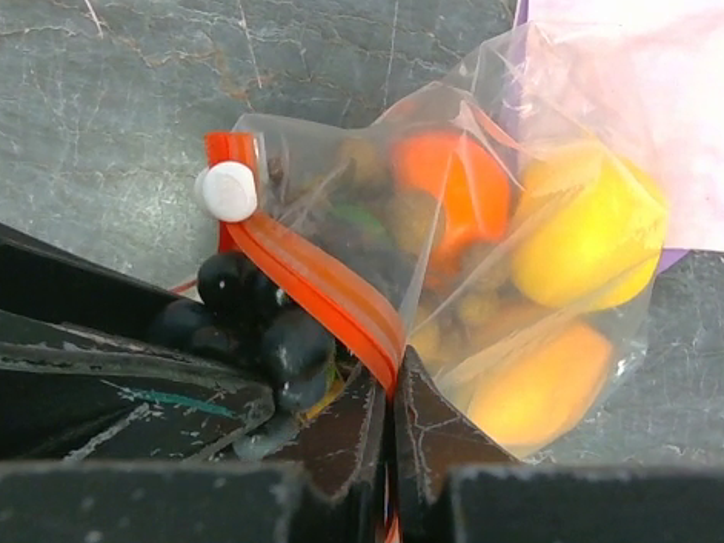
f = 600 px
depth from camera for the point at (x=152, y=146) 34.2 centimetres
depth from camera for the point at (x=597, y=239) 28.5 centimetres
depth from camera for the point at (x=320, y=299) 13.3 centimetres
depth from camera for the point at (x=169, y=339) 16.6 centimetres
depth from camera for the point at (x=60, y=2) 33.4 centimetres
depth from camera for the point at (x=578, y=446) 36.8 centimetres
